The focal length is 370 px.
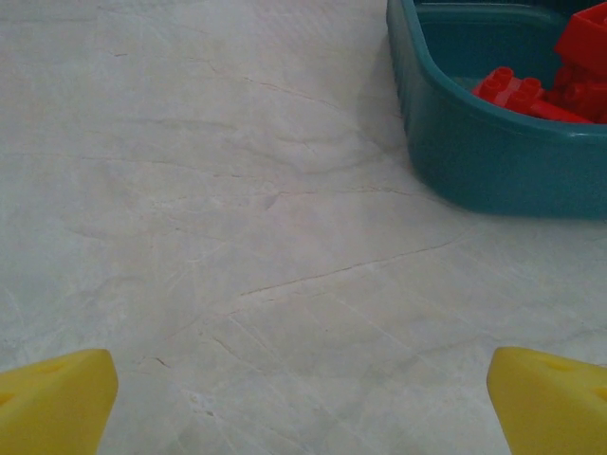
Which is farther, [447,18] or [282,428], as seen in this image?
[447,18]

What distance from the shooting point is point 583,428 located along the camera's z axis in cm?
6.4

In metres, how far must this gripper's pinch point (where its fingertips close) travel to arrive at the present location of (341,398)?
0.052

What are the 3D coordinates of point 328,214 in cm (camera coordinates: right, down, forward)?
(1.5, -0.7, 18.5)

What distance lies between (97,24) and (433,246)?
1.006 feet

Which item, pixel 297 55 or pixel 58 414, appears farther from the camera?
pixel 297 55

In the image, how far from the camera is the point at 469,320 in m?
0.153

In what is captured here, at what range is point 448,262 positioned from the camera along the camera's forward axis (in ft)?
0.557

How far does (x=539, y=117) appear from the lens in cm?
18.7

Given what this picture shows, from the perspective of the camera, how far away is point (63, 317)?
0.151m

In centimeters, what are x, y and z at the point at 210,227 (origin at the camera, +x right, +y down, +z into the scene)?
(-4.2, 0.0, 17.9)

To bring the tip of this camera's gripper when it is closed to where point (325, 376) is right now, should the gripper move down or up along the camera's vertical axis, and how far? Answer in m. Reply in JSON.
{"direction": "down", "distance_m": 0.020}

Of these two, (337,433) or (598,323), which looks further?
(598,323)

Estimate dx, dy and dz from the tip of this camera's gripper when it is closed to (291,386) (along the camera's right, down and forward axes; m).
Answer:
(-0.003, 0.023, 0.044)

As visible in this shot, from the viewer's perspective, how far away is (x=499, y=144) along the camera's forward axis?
14.0cm

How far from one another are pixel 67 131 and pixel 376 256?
0.192 metres

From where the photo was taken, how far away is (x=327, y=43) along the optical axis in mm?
283

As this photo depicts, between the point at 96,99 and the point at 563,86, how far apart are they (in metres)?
0.281

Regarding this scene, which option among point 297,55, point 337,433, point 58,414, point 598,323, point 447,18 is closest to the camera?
point 58,414

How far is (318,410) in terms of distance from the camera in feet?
0.434

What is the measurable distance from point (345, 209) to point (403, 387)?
86 mm

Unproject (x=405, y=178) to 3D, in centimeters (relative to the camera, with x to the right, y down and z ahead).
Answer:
(5.8, -2.7, 20.1)

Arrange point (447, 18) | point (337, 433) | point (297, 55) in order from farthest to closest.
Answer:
point (447, 18)
point (297, 55)
point (337, 433)

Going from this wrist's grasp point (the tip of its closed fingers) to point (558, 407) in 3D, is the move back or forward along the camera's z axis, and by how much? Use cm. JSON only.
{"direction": "back", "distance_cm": 2.3}

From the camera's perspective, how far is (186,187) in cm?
19.4

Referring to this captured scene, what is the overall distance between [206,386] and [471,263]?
125 mm

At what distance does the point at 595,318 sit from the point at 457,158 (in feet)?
0.289
